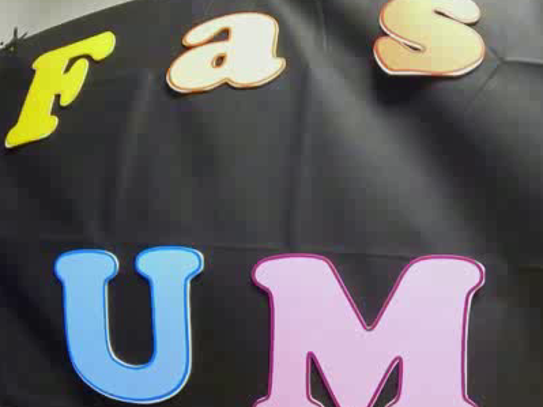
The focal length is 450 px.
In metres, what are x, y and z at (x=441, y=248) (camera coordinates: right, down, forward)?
(0.258, 0.072, 0.628)

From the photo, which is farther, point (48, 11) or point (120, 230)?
point (48, 11)

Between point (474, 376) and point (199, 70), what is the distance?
81.1cm

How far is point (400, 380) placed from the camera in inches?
22.85

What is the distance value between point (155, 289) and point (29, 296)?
1.071 feet

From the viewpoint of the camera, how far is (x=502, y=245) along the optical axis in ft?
1.977

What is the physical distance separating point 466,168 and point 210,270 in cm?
45.7

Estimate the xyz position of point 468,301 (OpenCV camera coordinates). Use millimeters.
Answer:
(294, 159, 589)

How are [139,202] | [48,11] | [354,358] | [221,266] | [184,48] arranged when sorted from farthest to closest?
1. [48,11]
2. [184,48]
3. [139,202]
4. [221,266]
5. [354,358]

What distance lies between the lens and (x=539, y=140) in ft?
2.077

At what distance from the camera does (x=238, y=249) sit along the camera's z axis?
0.706 metres

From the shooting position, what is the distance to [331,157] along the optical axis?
0.720 metres

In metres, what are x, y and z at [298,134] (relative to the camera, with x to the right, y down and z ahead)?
(0.044, -0.137, 0.749)

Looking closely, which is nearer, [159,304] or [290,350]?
[290,350]

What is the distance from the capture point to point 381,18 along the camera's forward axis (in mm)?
800

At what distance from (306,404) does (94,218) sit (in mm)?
545

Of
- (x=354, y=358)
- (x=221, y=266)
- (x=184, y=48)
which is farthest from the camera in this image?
(x=184, y=48)

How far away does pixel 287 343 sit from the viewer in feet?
2.099

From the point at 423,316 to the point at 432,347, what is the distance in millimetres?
56

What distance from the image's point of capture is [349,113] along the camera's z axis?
742 mm

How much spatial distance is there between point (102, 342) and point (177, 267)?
8.71 inches

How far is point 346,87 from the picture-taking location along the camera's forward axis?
76.5 cm

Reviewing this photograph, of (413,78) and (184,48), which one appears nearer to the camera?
(413,78)
